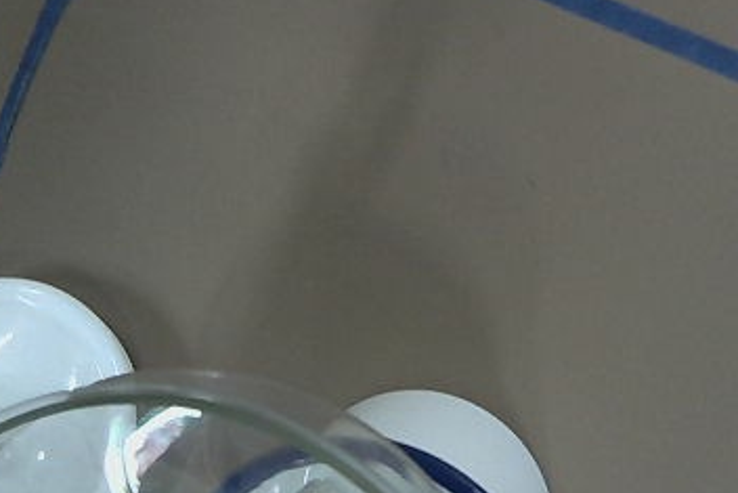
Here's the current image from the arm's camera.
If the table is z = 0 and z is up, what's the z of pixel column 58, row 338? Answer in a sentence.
It's 0.017 m up.
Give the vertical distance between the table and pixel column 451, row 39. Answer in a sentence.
Its height is 0.000 m.
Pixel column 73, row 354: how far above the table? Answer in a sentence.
Its height is 0.017 m.
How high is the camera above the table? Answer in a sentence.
The camera is at 0.356 m.
